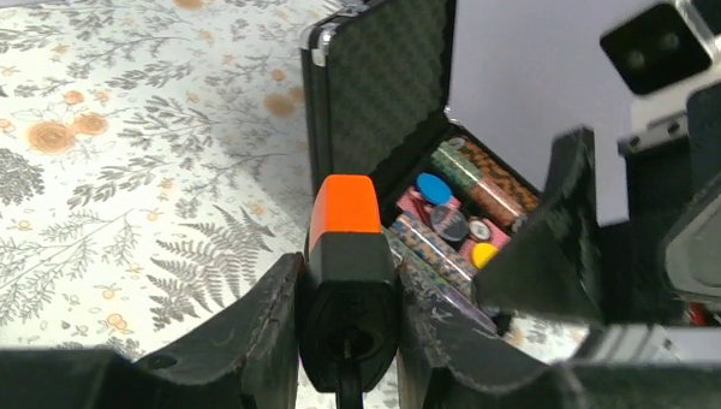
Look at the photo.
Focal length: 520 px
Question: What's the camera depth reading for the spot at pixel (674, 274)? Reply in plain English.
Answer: 0.141 metres from the camera.

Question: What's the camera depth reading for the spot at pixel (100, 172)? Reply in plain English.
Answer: 0.505 metres from the camera.

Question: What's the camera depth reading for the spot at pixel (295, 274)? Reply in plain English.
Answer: 0.124 metres from the camera.

